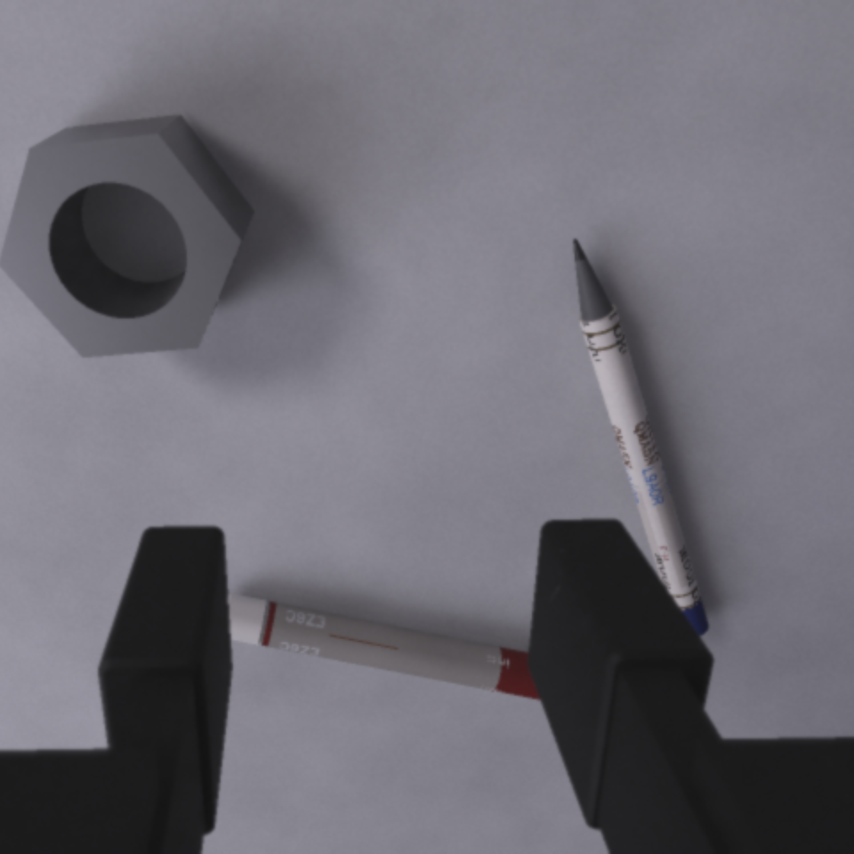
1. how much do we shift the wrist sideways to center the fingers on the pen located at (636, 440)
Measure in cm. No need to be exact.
right 6 cm
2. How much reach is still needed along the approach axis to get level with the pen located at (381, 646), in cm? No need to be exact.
9 cm
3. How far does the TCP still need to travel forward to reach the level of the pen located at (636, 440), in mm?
84 mm
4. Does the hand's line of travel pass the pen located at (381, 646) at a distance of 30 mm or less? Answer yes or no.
no
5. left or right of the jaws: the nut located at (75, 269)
left
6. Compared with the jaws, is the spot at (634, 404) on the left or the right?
right
